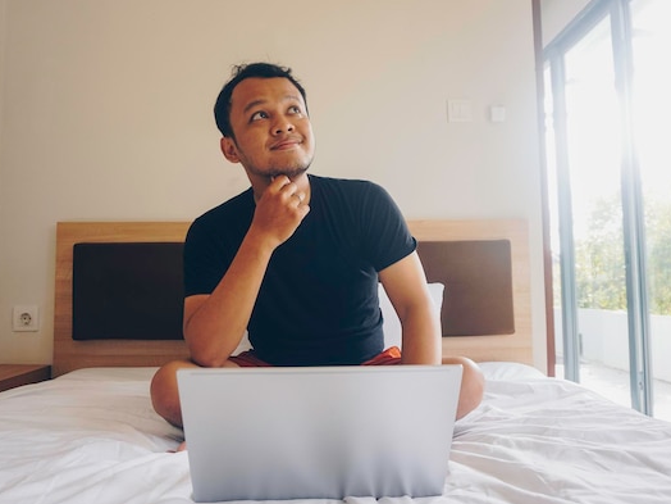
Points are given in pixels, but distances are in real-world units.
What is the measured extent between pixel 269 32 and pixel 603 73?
2158mm

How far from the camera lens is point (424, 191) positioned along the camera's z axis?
2171mm

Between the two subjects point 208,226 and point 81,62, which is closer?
point 208,226

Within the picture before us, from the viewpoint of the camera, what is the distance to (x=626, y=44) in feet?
8.94

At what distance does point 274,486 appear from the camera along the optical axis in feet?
2.16

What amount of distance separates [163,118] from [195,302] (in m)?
1.22

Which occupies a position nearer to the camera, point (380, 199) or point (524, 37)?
point (380, 199)

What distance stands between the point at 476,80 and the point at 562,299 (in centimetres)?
203

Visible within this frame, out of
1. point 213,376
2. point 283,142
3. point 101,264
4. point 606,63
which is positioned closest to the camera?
point 213,376

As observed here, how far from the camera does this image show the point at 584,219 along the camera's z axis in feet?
11.0

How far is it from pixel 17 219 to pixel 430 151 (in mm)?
1824

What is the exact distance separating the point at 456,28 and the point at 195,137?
1.27 m

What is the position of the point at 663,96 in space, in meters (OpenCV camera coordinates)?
(1.67, -0.79, 2.52)

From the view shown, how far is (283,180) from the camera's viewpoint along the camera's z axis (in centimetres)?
113

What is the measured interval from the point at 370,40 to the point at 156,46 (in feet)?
3.12

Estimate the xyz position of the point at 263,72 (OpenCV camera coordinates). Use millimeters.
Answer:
(-192, -475, 1301)

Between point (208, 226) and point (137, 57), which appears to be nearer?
point (208, 226)

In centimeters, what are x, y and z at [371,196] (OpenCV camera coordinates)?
(10, -15, 134)

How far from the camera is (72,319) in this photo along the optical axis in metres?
2.02

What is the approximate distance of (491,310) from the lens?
2.04m

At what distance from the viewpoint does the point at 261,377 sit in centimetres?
59

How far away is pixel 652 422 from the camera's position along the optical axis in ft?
3.35

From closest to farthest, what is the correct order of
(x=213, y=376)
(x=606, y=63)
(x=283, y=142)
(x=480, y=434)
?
(x=213, y=376) < (x=480, y=434) < (x=283, y=142) < (x=606, y=63)
